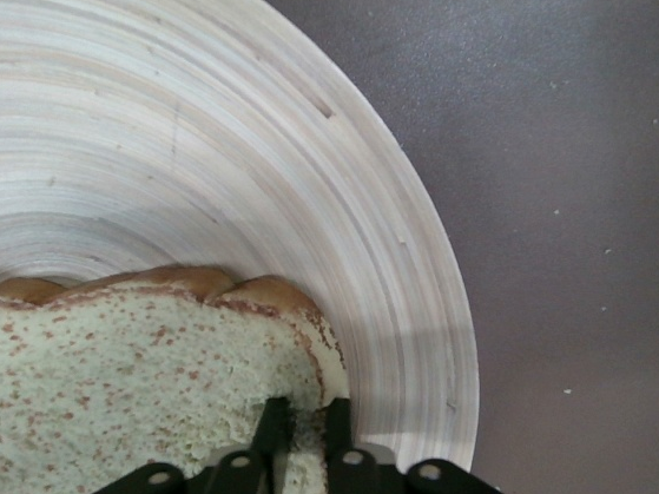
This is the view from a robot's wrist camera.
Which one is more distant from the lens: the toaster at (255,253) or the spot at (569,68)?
Toaster not found.
What's the distance between the spot at (178,302) and the spot at (648,450)? In m, please. No need to be exact.
0.21
What's the spatial distance between the plate at (311,185) and the spot at (291,420)? In m, please. No need to be exact.
0.08
